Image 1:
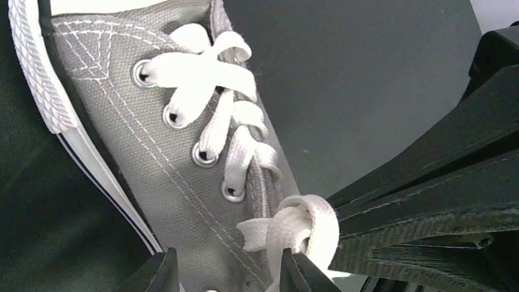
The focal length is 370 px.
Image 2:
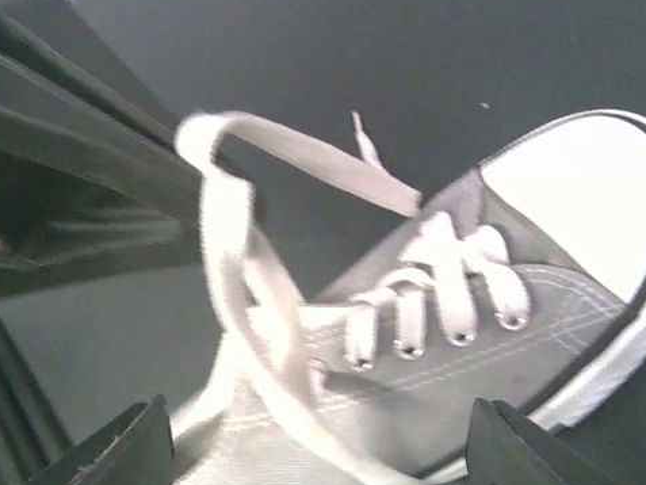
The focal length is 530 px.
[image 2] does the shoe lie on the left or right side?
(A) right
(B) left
A
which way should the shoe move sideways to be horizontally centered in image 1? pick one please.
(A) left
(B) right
B
